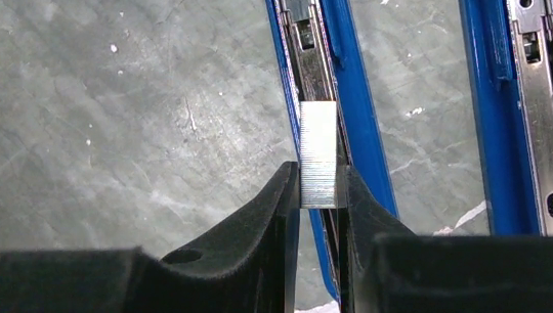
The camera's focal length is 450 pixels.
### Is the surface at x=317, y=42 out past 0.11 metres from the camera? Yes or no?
Yes

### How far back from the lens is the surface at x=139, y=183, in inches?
~8.3 inches

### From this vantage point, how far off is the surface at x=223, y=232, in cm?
~9.3 centimetres

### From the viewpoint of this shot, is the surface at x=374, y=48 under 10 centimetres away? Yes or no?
No

